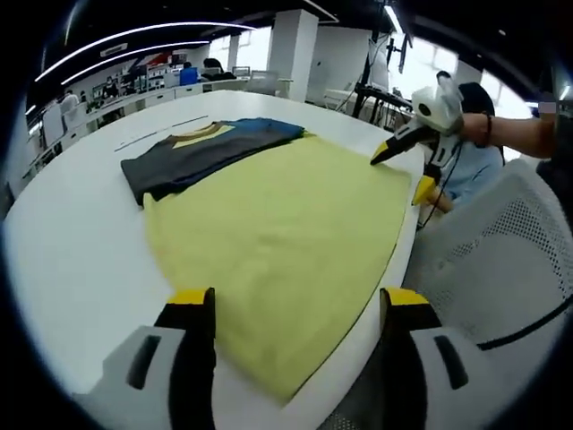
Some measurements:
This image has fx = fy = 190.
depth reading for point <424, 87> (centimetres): 18
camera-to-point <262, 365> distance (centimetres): 9
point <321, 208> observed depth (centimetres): 21
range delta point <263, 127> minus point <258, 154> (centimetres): 9
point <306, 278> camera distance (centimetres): 14
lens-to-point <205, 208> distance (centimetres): 18
